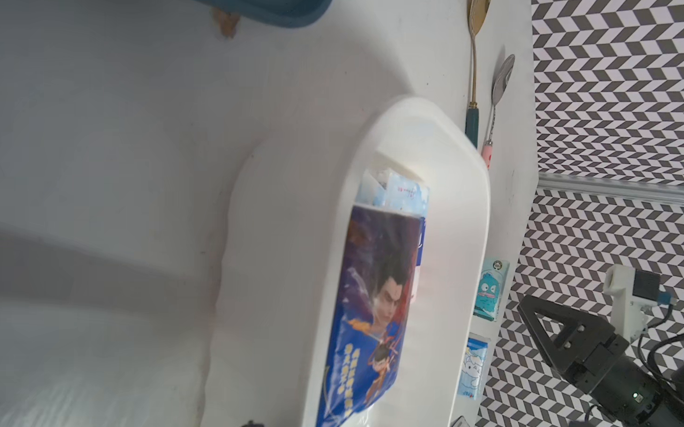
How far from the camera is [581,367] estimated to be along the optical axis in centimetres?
27.0

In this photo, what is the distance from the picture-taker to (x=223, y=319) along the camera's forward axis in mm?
131

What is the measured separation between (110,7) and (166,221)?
57 mm

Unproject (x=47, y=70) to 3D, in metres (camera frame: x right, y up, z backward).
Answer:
(-0.071, 0.032, -0.097)

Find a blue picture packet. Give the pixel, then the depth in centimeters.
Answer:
[372, 322], 14.2 centimeters

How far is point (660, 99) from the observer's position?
483 mm

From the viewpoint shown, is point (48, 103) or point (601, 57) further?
point (601, 57)

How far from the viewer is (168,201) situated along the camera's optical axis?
120 mm

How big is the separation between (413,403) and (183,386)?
18.9cm

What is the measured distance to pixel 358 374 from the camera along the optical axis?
13.9cm

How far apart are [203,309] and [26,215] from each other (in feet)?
0.188

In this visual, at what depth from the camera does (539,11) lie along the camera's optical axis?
459 millimetres

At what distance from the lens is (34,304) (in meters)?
0.099

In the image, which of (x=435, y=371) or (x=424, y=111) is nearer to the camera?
(x=424, y=111)

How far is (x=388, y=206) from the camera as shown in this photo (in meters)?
0.147

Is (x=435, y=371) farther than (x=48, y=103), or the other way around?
(x=435, y=371)

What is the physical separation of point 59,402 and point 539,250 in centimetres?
90.1

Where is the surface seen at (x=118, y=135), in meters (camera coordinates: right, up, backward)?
(-0.064, 0.020, -0.108)
